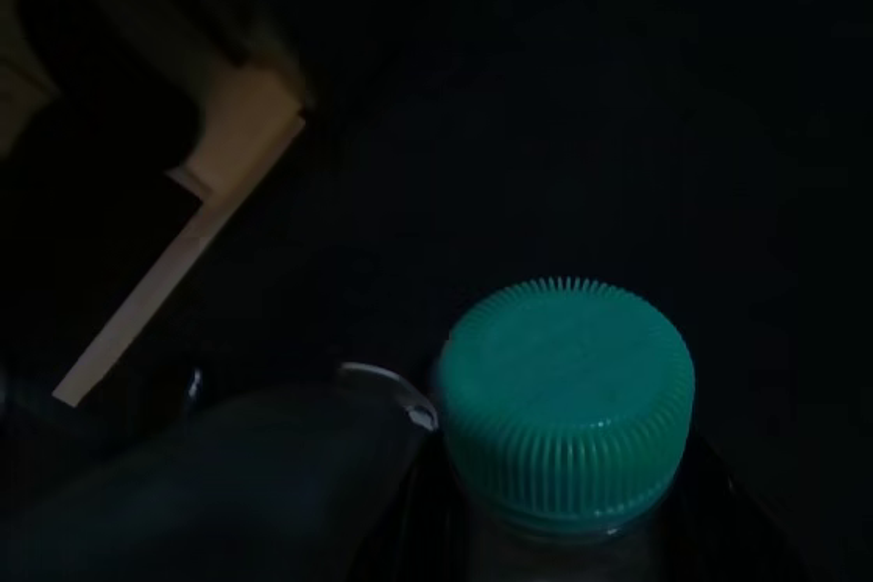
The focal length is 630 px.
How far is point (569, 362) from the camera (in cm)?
7.1
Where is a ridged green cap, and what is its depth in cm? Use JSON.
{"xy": [566, 375], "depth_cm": 7.0}
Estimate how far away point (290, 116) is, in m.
0.568
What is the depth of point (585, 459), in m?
0.064
